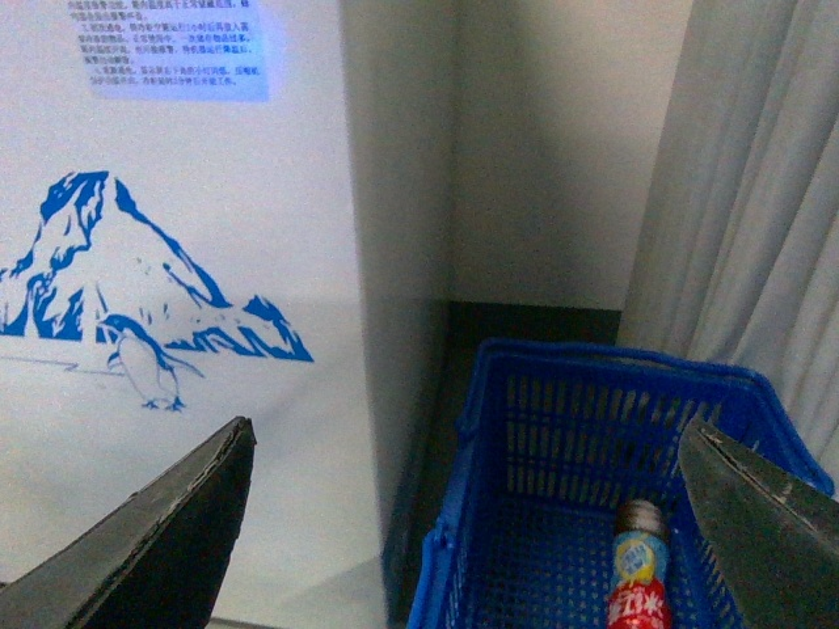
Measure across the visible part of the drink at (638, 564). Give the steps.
Real span ≈ 5.8 cm
Edge pixels: (614, 564), (667, 564)
Apparent span = 667 − 614 = 53 px
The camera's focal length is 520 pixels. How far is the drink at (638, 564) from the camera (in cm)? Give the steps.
Depth = focal length × real span / apparent span = 520 × 5.8 / 53 = 56.9 cm
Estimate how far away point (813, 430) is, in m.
0.488
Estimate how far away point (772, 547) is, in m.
0.077
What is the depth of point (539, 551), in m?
0.658
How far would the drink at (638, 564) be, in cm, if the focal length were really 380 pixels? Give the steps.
Depth = focal length × real span / apparent span = 380 × 5.8 / 53 = 41.6 cm
